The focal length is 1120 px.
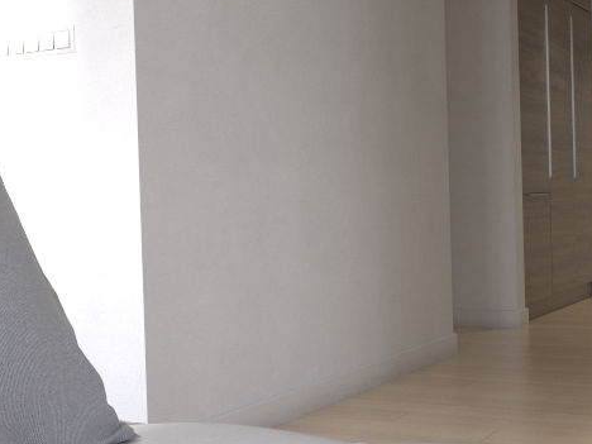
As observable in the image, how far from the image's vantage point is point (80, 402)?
150cm

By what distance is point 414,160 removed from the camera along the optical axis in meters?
5.05

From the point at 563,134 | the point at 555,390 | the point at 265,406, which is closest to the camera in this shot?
the point at 265,406

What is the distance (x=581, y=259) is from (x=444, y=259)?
2.63 meters

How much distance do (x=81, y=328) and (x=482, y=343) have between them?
297cm

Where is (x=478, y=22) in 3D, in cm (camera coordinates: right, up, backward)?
(103, 113, -643)

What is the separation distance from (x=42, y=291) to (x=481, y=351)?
424 centimetres

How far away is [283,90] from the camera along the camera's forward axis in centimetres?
396

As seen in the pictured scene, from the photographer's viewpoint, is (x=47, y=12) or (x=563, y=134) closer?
(x=47, y=12)

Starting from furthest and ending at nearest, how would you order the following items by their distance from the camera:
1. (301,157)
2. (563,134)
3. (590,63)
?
(590,63) > (563,134) > (301,157)

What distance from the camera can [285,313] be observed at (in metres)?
3.95

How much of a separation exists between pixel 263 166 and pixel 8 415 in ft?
8.21

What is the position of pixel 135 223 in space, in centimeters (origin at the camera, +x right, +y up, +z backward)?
(-46, 0, -319)

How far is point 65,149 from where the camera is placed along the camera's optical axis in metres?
3.30

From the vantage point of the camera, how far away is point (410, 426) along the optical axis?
12.4 ft

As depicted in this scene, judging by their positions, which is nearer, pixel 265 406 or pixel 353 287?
pixel 265 406

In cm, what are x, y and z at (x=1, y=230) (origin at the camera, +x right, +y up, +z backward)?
(-40, -1, -151)

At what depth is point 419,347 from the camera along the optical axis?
16.5 feet

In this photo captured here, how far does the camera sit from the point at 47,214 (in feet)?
11.0

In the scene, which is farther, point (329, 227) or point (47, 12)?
point (329, 227)

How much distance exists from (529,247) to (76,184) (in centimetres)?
390

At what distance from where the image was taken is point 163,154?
10.8 feet

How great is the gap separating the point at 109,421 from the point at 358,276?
2.98m
